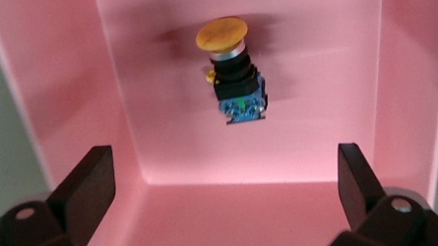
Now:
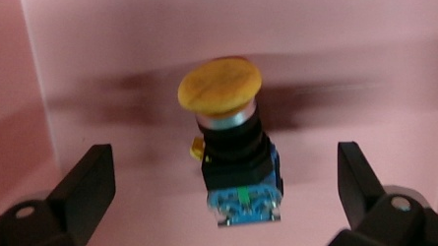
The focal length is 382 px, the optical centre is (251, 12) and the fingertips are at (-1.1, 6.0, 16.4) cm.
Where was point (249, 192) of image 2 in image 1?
[244, 101]
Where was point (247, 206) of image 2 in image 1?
[244, 110]
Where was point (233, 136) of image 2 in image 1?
[232, 64]
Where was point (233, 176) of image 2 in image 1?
[234, 91]
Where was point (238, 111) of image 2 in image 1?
[234, 48]
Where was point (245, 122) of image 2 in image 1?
[238, 55]
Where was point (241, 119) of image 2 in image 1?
[236, 53]
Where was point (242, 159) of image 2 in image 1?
[238, 80]
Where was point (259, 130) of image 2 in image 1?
[248, 61]
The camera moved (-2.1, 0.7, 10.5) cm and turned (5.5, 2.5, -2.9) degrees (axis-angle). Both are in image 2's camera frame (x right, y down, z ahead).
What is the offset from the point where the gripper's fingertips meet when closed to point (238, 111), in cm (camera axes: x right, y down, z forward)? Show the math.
Match in image 1: (234, 48)
Lens distortion: small
Corrected for the turn = (234, 48) rotated by (-5.5, -2.5, 2.9) degrees = (214, 84)
Parallax in y = 84 - 111 = -27 px
Pixels from centre = 84 - 12 = 72 px
Depth = (focal length * move down - pixels from centre * move ahead) / parallax = (382 * 0.7 - 72 * 10.5) / (-27) = (267.4 - 756) / (-27) = -488.6 / (-27) = 18.1 cm
Right of the camera = (x - centre x) * depth / focal length = (238 - 251) * 18.1 / 382 = -0.6 cm
Down from the camera = (y - centre y) * depth / focal length = (111 - 12) * 18.1 / 382 = 4.7 cm
From the fingertips = (right, down, depth) - fingertips = (-0.6, 4.7, 18.1) - (-1.1, 6.0, 16.4) = (0.5, -1.3, 1.7) cm
Is that point where the fingertips would close? no
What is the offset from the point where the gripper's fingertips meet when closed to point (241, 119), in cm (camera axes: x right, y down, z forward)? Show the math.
Match in image 1: (236, 53)
Lens distortion: small
Corrected for the turn = (236, 53) rotated by (-5.5, -2.5, 2.9) degrees = (216, 89)
Parallax in y = 89 - 119 = -30 px
Pixels from centre = 89 - 12 = 77 px
Depth = (focal length * move down - pixels from centre * move ahead) / parallax = (382 * 0.7 - 77 * 10.5) / (-30) = (267.4 - 808.5) / (-30) = -541.1 / (-30) = 18.0 cm
Right of the camera = (x - centre x) * depth / focal length = (241 - 251) * 18.0 / 382 = -0.5 cm
Down from the camera = (y - centre y) * depth / focal length = (119 - 12) * 18.0 / 382 = 5.0 cm
From the fingertips = (right, down, depth) - fingertips = (-0.5, 5.0, 18.0) - (-1.1, 6.0, 16.4) = (0.6, -1.0, 1.6) cm
Is that point where the fingertips would close? no
